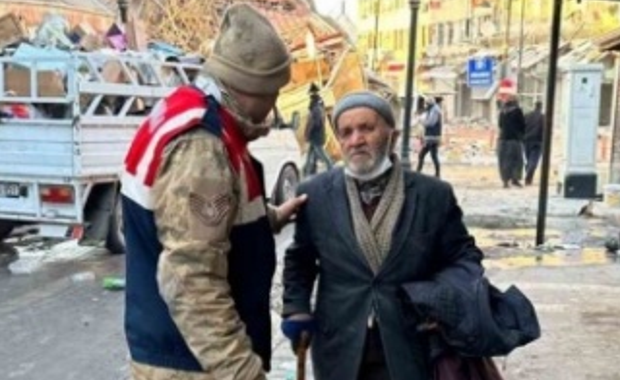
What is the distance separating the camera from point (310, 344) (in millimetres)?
3018

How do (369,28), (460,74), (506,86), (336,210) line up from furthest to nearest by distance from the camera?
1. (369,28)
2. (460,74)
3. (506,86)
4. (336,210)

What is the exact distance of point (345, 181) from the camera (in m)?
2.96

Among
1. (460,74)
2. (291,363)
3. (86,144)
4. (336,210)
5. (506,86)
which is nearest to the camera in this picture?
(336,210)

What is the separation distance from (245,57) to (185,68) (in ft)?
26.0

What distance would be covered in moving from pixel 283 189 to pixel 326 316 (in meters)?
9.40

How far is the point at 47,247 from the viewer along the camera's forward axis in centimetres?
998

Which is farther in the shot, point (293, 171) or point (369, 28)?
point (369, 28)

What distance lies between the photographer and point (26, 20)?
712 inches

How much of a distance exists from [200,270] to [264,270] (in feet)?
1.19

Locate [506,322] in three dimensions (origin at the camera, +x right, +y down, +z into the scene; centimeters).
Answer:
(65, 44, 280)

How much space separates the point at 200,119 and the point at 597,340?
4404 mm

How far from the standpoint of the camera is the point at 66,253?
960cm

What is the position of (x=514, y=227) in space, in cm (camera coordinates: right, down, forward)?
(277, 51, 1131)

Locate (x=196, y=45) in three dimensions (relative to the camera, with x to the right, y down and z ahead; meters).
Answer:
(-3.06, -3.90, 22.48)

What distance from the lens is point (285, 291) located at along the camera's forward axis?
3096 mm

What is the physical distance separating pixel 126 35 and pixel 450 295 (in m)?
12.5

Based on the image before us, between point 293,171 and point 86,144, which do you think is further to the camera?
point 293,171

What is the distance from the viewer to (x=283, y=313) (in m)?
3.05

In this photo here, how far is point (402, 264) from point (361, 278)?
0.14 meters

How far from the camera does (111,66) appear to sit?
9.58 m

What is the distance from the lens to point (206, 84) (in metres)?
2.60

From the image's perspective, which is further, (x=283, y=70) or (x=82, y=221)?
(x=82, y=221)
